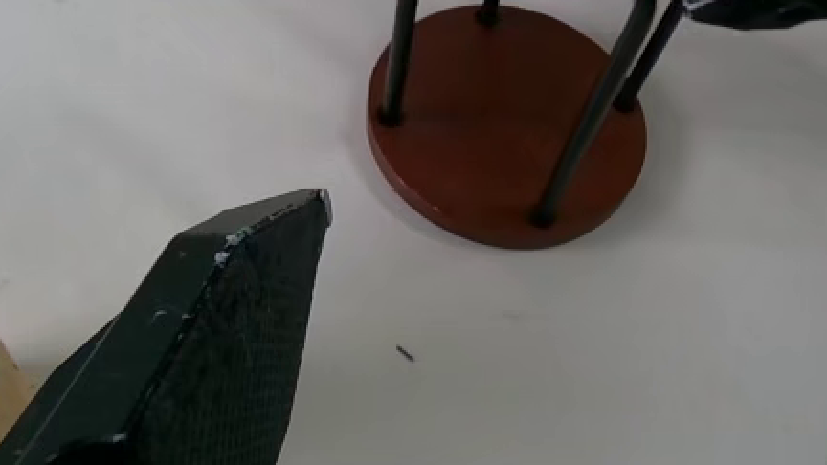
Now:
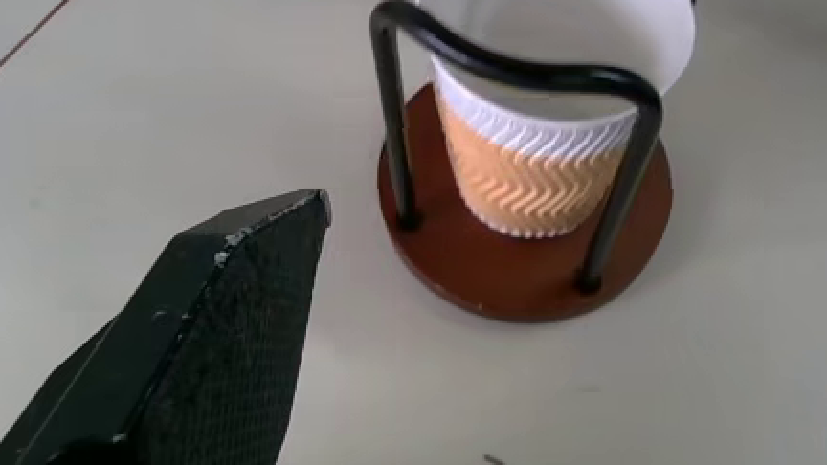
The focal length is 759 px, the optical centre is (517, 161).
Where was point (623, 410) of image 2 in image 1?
[551, 344]
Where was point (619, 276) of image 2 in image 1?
[579, 218]
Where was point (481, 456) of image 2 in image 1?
[395, 346]
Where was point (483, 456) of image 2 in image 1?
[396, 346]
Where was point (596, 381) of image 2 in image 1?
[531, 311]
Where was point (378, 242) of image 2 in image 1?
[354, 132]
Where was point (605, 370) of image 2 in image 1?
[543, 303]
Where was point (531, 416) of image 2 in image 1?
[459, 326]
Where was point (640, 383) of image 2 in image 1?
[574, 324]
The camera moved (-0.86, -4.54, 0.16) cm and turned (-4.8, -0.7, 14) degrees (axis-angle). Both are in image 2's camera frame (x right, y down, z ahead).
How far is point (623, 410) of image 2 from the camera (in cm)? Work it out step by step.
In image 1: (551, 344)
Lens distortion: small
Corrected for the turn = (551, 344) rotated by (4.8, 0.7, -14) degrees = (595, 264)
Shift in y = 264 − 410 = -146 px
Pixels from centre = 264 − 161 = 103 px
Depth = (focal length × move down − pixels from centre × move ahead) / shift = (759 × (-4.54) − 103 × 0.16) / (-146) = (-3445.86 − 16.48) / (-146) = -3462.34 / (-146) = 23.7 cm
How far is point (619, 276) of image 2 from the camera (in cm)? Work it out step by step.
In image 1: (579, 218)
Lens distortion: small
Corrected for the turn = (579, 218) rotated by (4.8, 0.7, -14) degrees = (592, 137)
Shift in y = 137 − 276 = -139 px
Pixels from centre = 137 − 161 = -24 px
Depth = (focal length × move down − pixels from centre × move ahead) / shift = (759 × (-4.54) − (-24) × 0.16) / (-139) = (-3445.86 − (-3.84)) / (-139) = -3442.02 / (-139) = 24.8 cm
